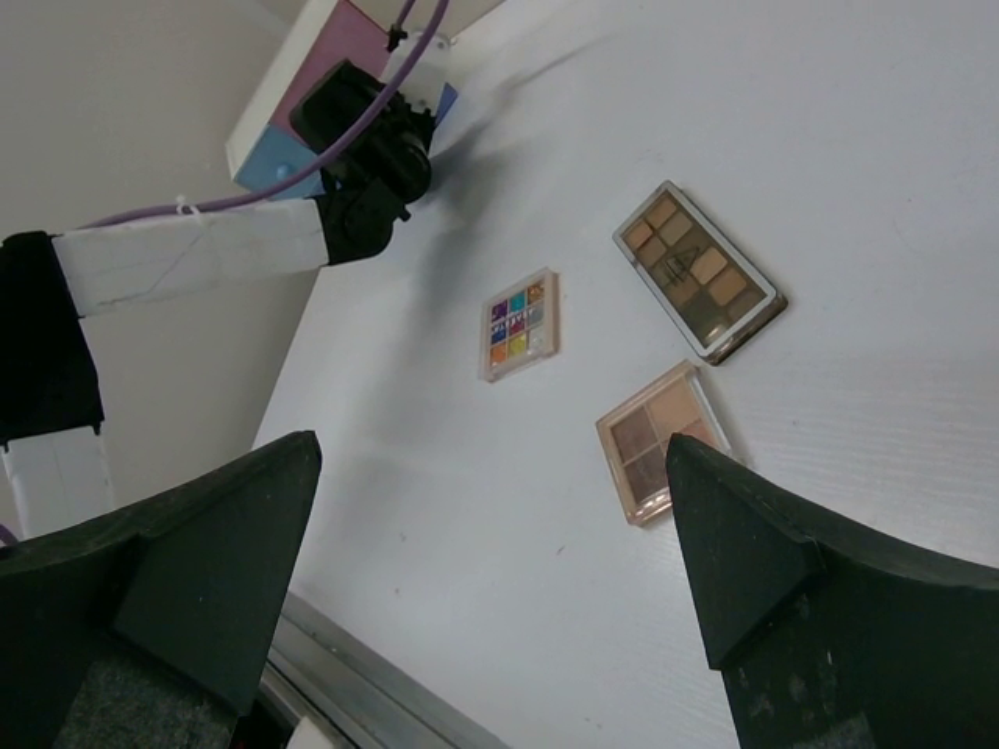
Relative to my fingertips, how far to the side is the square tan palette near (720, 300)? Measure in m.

right: 0.118 m

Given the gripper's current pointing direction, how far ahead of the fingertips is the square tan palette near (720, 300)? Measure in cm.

16.5 cm

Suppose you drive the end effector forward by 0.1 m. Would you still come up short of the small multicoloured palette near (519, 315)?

yes

